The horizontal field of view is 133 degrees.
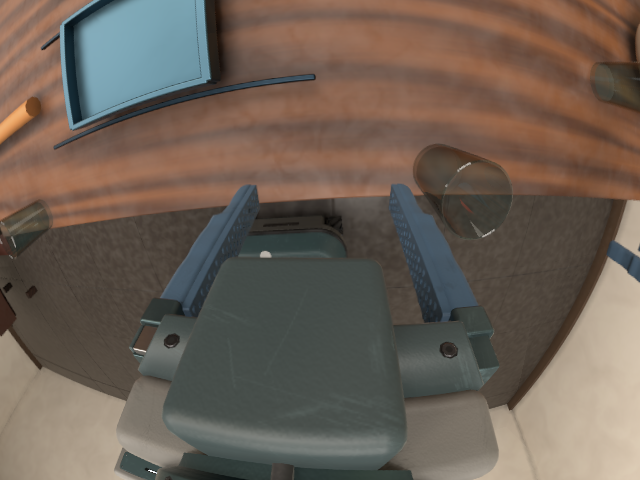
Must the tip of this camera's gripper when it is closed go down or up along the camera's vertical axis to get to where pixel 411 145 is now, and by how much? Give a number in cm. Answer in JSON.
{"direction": "up", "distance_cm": 6.8}

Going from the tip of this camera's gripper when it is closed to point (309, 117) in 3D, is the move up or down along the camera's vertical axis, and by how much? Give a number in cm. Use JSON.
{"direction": "up", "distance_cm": 9.1}

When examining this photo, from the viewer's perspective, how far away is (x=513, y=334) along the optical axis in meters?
1.52

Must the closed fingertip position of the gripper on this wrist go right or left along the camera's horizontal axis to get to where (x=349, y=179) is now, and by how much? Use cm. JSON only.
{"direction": "right", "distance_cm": 2.8}

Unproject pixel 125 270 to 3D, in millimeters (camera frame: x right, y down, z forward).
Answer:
(-1152, 181, 1348)

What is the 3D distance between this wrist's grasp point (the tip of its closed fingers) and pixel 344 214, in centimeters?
98.5

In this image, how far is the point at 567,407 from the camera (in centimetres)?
125.7

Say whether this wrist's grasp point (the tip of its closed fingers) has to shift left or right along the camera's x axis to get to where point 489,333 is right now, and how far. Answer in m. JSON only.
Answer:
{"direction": "right", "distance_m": 0.049}

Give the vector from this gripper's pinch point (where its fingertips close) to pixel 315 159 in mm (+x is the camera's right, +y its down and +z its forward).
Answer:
(-7, -53, 102)

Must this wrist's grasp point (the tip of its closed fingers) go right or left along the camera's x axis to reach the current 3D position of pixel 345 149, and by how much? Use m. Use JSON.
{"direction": "right", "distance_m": 0.023}

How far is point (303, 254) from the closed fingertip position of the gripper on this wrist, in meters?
0.78

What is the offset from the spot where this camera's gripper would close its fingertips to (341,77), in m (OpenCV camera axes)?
(0.018, -0.125, 0.061)

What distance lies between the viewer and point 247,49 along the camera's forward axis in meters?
0.21

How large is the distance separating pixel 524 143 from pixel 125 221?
5.137ft

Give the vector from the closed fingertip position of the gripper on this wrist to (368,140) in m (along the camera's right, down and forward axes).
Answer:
(0.046, -0.071, 0.090)

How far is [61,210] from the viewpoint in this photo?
0.30 m

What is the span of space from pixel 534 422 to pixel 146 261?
11.043ft

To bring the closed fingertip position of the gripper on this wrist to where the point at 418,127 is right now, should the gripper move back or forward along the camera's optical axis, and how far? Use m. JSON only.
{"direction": "forward", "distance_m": 0.081}

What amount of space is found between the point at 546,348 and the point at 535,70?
246.5 cm

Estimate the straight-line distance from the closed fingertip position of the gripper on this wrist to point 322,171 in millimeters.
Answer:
116
